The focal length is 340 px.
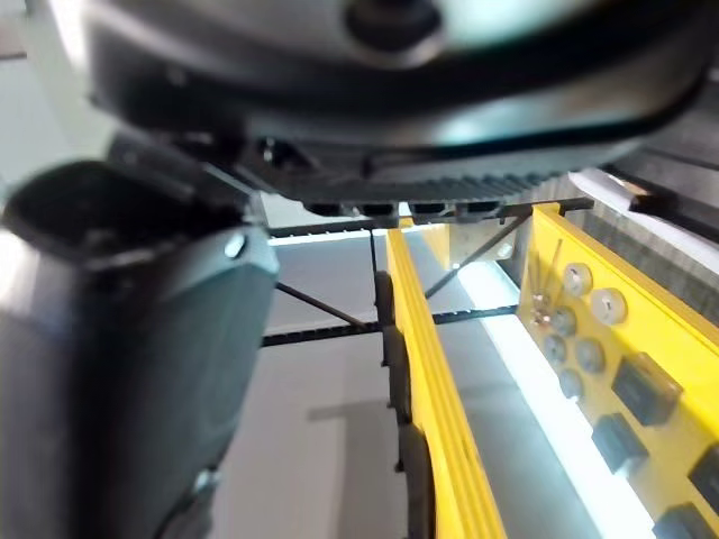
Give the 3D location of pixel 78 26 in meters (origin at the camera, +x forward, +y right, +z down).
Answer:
(0.040, -0.035, -0.031)

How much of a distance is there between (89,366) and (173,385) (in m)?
0.014

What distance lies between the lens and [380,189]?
0.073m

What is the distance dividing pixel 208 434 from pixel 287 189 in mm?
50

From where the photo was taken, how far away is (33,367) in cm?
3.9

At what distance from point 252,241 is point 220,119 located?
0.022 m

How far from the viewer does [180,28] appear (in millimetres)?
39

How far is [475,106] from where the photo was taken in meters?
0.046

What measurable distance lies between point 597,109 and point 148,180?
0.216 feet

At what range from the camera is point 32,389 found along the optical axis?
4.0 centimetres

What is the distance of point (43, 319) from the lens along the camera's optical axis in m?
0.038

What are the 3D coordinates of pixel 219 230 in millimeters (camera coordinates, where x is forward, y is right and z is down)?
(54, -24, -8)

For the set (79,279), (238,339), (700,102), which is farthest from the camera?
(700,102)

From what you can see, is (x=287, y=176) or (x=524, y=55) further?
(x=287, y=176)

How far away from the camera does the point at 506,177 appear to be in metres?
0.063

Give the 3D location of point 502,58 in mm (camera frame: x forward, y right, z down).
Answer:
(42, 17, -28)

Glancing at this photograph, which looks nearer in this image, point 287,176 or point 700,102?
point 287,176

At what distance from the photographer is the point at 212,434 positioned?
6.5 centimetres

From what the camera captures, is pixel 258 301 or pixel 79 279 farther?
pixel 258 301

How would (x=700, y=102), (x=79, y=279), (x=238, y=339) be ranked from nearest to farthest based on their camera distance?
1. (x=79, y=279)
2. (x=238, y=339)
3. (x=700, y=102)

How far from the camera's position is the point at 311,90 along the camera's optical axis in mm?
44

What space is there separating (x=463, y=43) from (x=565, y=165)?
0.095 ft
